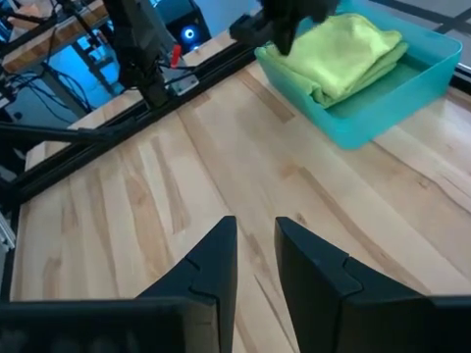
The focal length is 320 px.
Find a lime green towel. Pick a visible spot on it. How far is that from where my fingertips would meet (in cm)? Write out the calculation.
Where the fingertips would meet: pixel (263, 229), depth ~ 10.9 cm
Lime green towel: pixel (344, 53), depth ~ 47.4 cm
Forward = object depth - fingertip depth = 47.4 - 10.9 = 36.5 cm
Right of the fingertips ~ 15.7 cm
Down from the fingertips ~ -20.0 cm
Total distance = sqrt(forward**2 + right**2 + down**2) = sqrt(36.5**2 + 15.7**2 + (-20.0)**2) = 44.5 cm
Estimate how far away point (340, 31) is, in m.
0.496
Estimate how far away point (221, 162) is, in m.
0.512
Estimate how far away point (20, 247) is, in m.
0.565
